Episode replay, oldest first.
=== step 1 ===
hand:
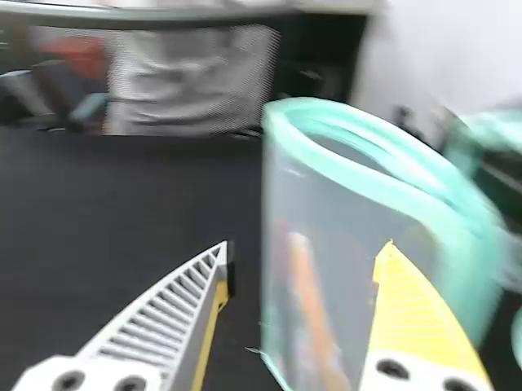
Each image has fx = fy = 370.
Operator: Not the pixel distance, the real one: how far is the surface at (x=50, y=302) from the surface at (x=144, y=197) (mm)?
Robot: 154
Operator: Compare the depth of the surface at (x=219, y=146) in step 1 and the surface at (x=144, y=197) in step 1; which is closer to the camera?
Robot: surface at (x=144, y=197) in step 1
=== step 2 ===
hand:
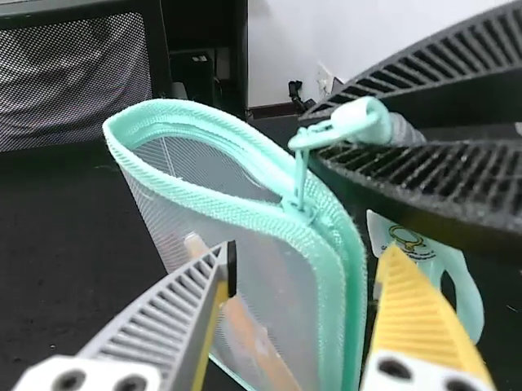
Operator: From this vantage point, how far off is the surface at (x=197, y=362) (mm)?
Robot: 94
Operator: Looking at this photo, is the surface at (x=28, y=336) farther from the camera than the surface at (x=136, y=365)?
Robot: yes
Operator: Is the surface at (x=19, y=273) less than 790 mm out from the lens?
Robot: yes
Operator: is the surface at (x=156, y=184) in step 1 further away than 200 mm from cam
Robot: yes
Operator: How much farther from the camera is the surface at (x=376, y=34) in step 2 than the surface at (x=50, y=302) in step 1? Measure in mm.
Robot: 797
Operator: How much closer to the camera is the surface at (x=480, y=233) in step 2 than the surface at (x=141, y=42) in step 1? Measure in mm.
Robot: 536
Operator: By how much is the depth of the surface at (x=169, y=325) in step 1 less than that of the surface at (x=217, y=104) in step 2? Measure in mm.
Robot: 1555
